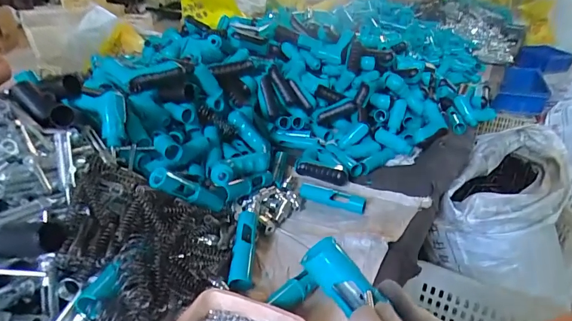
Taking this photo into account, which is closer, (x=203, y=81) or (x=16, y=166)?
(x=16, y=166)

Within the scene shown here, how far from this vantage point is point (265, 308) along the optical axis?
16.51 inches

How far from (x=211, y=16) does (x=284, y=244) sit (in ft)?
3.330

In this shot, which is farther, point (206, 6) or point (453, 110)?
point (206, 6)

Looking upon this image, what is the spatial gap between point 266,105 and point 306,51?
0.208 metres

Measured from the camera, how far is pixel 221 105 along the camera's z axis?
80.0 cm

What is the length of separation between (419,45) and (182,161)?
1.029m

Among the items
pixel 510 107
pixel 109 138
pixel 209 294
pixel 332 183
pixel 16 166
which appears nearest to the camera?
pixel 209 294

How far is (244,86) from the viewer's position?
891 mm

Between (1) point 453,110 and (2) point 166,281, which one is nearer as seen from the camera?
(2) point 166,281

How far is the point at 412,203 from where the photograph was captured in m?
0.676

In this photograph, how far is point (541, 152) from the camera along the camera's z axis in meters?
0.976

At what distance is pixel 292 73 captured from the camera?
3.373 ft

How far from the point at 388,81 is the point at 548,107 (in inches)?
61.84

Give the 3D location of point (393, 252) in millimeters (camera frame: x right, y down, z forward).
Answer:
(161, 138, 544)

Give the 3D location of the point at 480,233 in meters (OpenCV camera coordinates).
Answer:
(0.446, 0.168, 0.819)

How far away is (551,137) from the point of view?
98.8cm

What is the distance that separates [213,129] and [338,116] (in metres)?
0.322

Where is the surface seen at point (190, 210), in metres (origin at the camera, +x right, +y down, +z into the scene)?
(-0.131, 0.070, 0.534)

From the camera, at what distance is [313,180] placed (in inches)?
29.92

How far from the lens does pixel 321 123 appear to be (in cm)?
94.4

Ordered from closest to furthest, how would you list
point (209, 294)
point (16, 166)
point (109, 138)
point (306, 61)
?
point (209, 294), point (16, 166), point (109, 138), point (306, 61)

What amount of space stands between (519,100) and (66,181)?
2.236 meters
